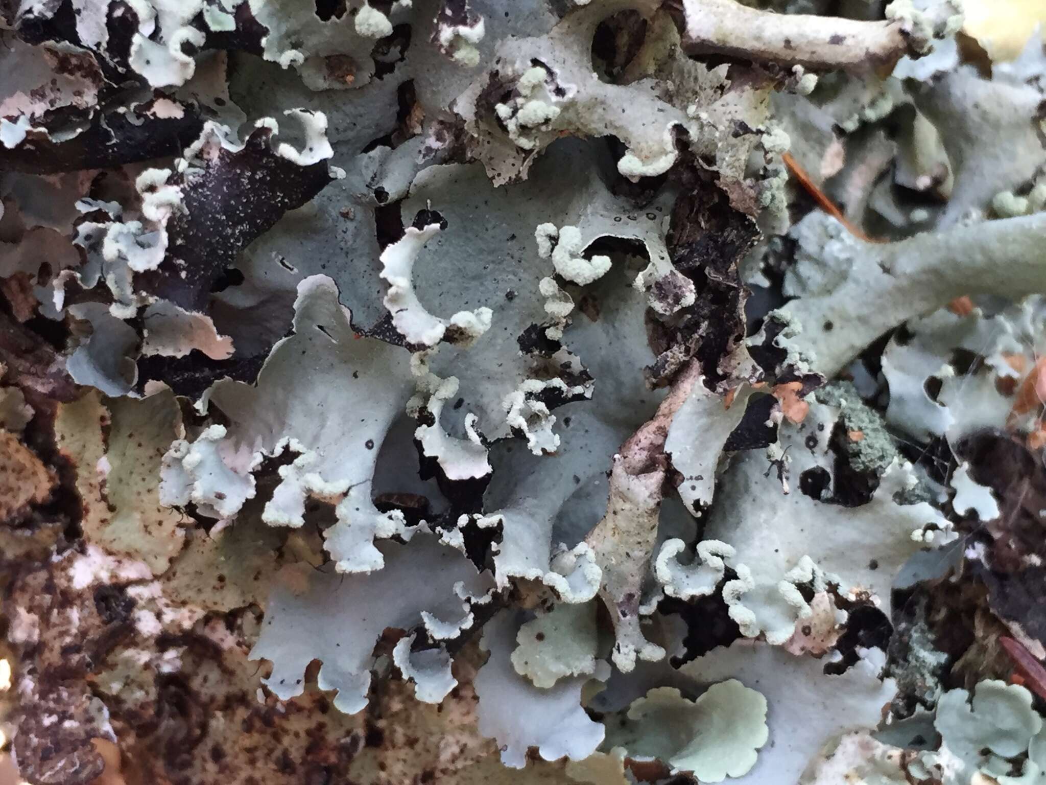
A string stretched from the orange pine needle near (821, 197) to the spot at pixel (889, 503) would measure 33 mm.
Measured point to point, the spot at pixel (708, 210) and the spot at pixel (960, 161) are 38 mm apart.
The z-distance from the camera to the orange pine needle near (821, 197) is 118 mm.
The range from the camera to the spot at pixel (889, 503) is 110 mm.
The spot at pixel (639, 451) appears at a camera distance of 104 mm.
